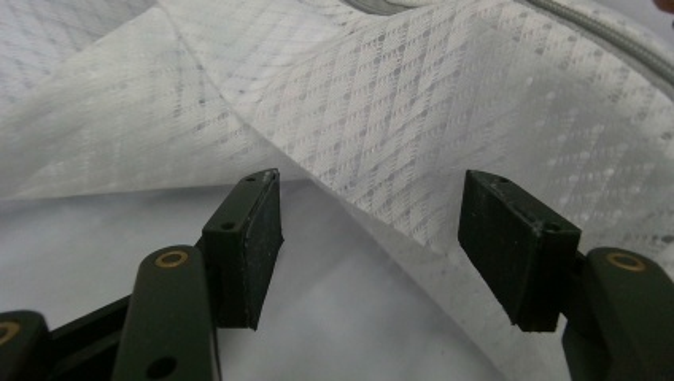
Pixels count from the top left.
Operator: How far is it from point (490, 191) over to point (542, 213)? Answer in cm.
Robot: 1.5
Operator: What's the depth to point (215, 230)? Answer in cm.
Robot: 7.1
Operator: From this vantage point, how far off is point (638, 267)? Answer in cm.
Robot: 6.5
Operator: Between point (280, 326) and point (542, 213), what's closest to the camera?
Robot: point (542, 213)
